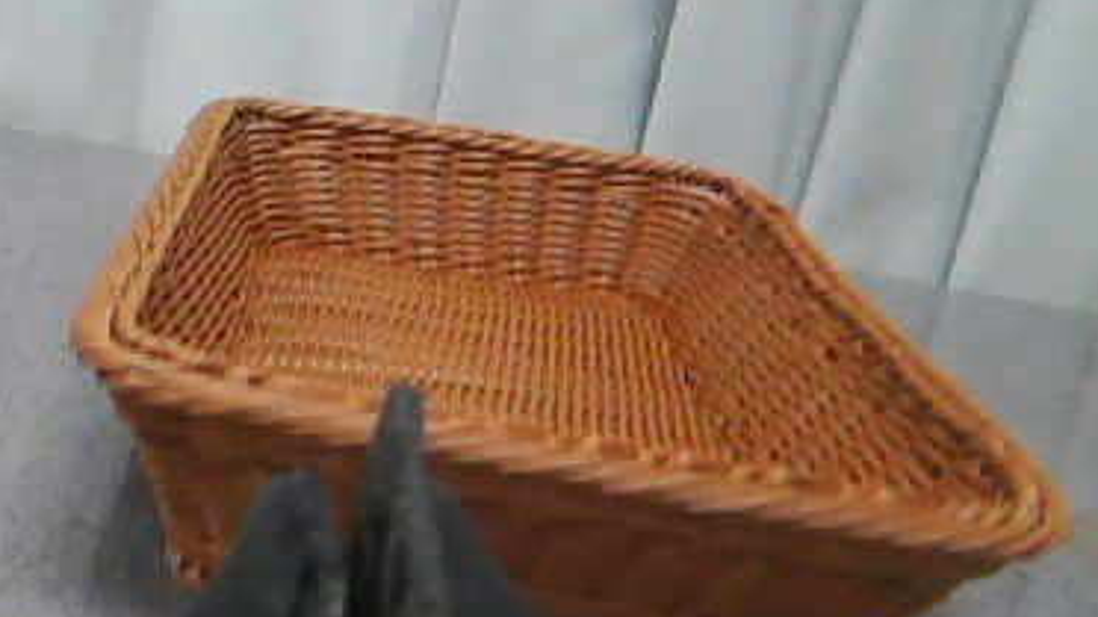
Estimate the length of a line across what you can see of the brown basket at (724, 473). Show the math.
True size: about 24.0 cm
Edge pixels: (82, 313), (1040, 470)
Size in the image = sqrt((1040 - 82)^2 + (470 - 313)^2) = 971 px
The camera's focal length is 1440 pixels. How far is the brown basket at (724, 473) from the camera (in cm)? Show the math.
Distance = focal length * true size / size in the image = 1440 * 24.0 / 971 = 35.6 cm
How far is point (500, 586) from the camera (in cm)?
9.4
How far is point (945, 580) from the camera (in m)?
0.336
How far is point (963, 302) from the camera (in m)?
0.800
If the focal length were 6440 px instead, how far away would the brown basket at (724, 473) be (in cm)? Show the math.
Distance = focal length * true size / size in the image = 6440 * 24.0 / 971 = 159.2 cm
